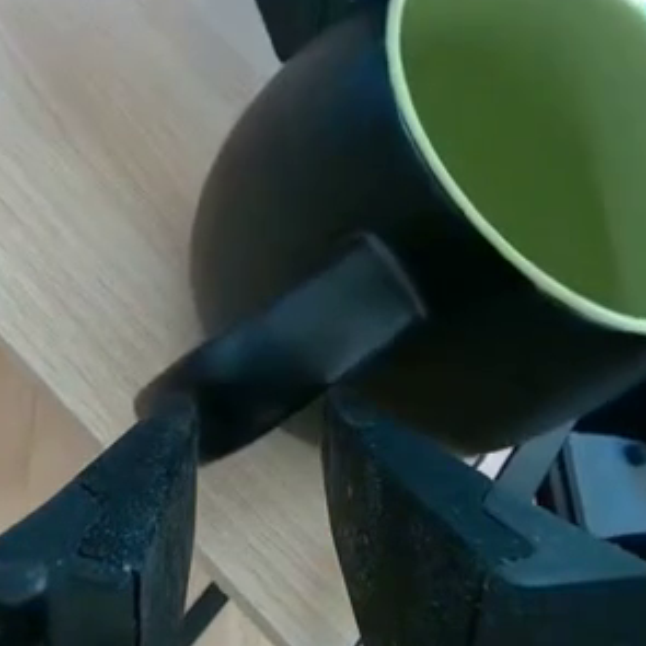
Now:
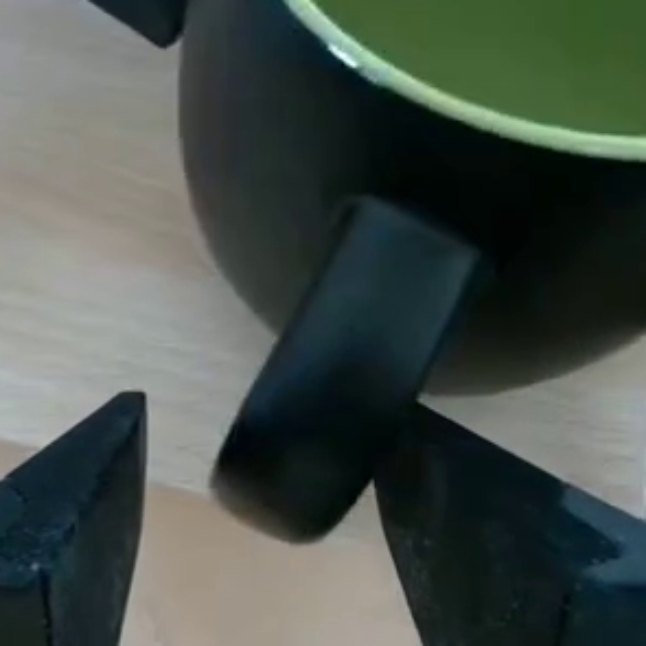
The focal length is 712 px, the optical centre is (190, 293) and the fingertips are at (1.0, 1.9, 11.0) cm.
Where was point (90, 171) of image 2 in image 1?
[125, 133]
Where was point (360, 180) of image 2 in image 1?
[373, 222]
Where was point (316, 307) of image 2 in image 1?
[295, 299]
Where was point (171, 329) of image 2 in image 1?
[118, 275]
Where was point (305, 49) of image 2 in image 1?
[381, 119]
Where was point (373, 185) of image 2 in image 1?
[381, 228]
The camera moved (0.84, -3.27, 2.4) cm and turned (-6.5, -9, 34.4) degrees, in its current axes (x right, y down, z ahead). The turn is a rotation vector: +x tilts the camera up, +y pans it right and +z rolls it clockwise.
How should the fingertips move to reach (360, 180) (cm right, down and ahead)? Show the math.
Same point in image 1: (373, 222)
Lens distortion: small
With the camera's turn undone = (373, 222) rotated by (6.5, 9, -34.4) degrees = (394, 5)
Disparity in y = 5 - 180 = -175 px
Pixels from centre = 5 - 293 = -288 px
Depth = (focal length · move down - pixels from centre · move ahead) / disparity = (712 · (-3.27) - (-288) · 2.4) / (-175) = (-2328.24 - (-691.2)) / (-175) = -1637.04 / (-175) = 9.4 cm
Right of the camera = (x - centre x) · depth / focal length = (360 - 190) · 9.4 / 712 = 2.2 cm
Down from the camera = (y - centre y) · depth / focal length = (180 - 293) · 9.4 / 712 = -1.5 cm
From the fingertips = (right, down, depth) - fingertips = (2.2, -1.5, 9.4) - (1.0, 1.9, 11.0) = (1.2, -3.4, -1.6) cm
If I closed now, would that point be between the fingertips? no
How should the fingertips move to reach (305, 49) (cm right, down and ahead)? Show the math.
Same point in image 1: (381, 119)
Lens distortion: small
With the camera's turn undone = (381, 119) rotated by (6.5, 9, -34.4) degrees = (339, -95)
Disparity in y = -95 - 49 = -144 px
Pixels from centre = -95 - 293 = -388 px
Depth = (focal length · move down - pixels from centre · move ahead) / disparity = (712 · (-3.27) - (-388) · 2.4) / (-144) = (-2328.24 - (-931.2)) / (-144) = -1397.04 / (-144) = 9.7 cm
Right of the camera = (x - centre x) · depth / focal length = (305 - 190) · 9.7 / 712 = 1.6 cm
Down from the camera = (y - centre y) · depth / focal length = (49 - 293) · 9.7 / 712 = -3.3 cm
From the fingertips = (right, down, depth) - fingertips = (1.6, -3.3, 9.7) - (1.0, 1.9, 11.0) = (0.6, -5.2, -1.3) cm
If I closed now, would that point be between the fingertips? no
